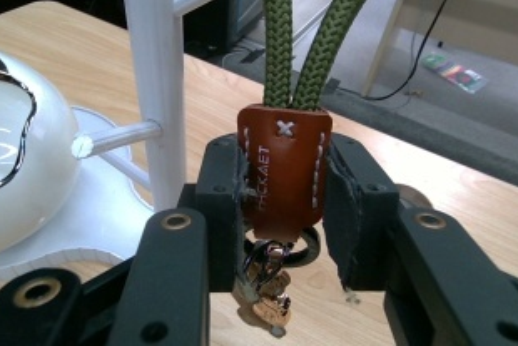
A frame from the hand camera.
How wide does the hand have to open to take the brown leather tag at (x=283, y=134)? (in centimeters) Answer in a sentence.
To grasp the brown leather tag at (x=283, y=134), the gripper must open about 1.9cm.
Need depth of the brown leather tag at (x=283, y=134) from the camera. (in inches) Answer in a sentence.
The range from the camera to the brown leather tag at (x=283, y=134) is 3.6in.
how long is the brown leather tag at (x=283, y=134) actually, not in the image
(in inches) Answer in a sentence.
Based on the photo, the length of the brown leather tag at (x=283, y=134) is estimated at 1.4in.
